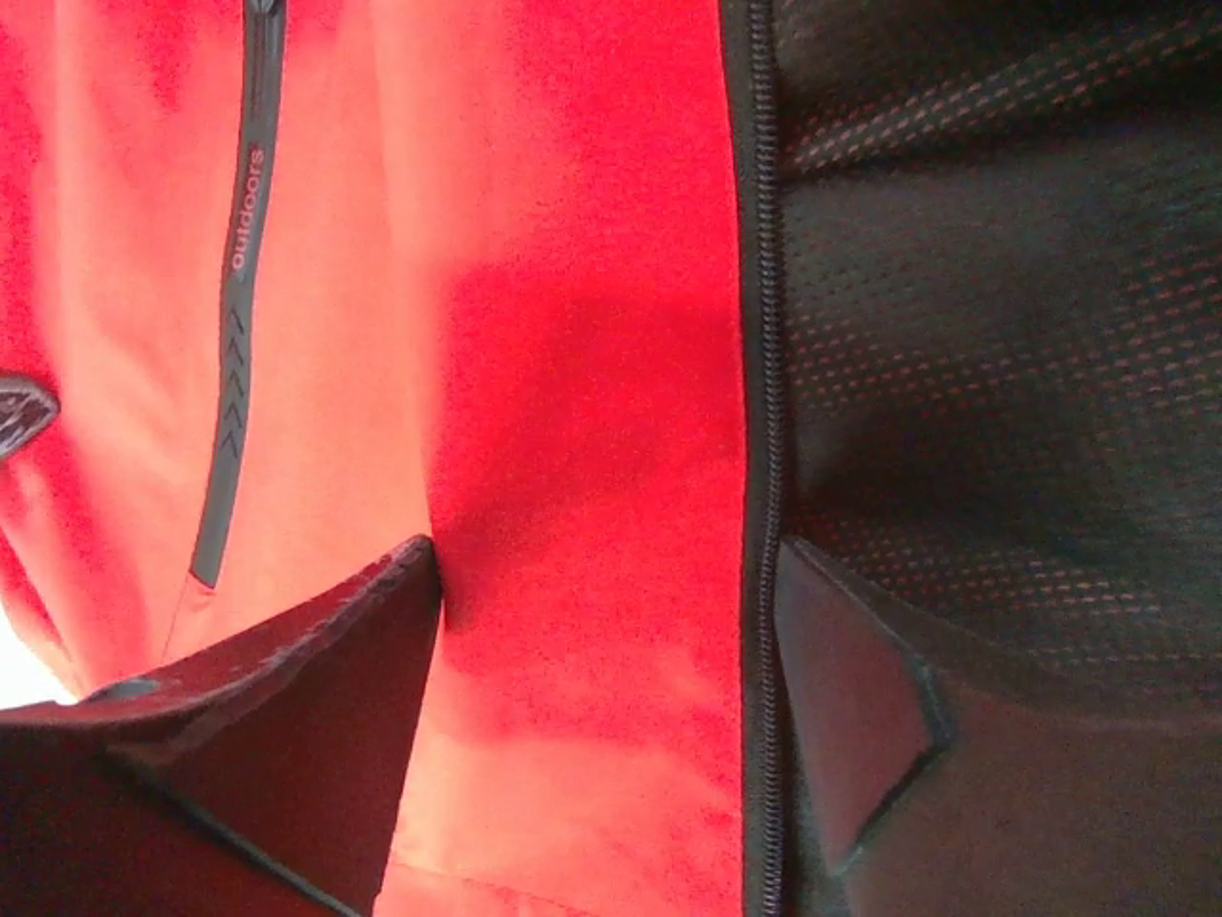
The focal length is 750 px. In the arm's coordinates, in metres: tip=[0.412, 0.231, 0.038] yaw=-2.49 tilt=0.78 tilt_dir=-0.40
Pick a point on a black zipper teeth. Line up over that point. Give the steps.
Black zipper teeth: pixel (766, 29)
Spot straight below the gripper: (606, 551)
Error right in the picture ≈ 0.026 m
Error up in the picture ≈ 0.095 m
Picture right, in the arm's axes = (cos(yaw), sin(yaw)) = (cos(-2.49), sin(-2.49)) = (-0.795, -0.606)
Picture up, in the arm's axes = (-sin(yaw), cos(yaw)) = (0.606, -0.795)
Move = error right · picture right + error up · picture up = 0.026 · (-0.795, -0.606) + 0.095 · (0.606, -0.795) = (0.037, -0.091) m
Target = tip + move = (0.412, 0.231) + (0.037, -0.091) = (0.449, 0.140) m
Distance to move = √(0.037² + (-0.091)²) = 0.098 m
Lined up before moving (within 0.02 m)? 0.098 ≥ 0.02, so no
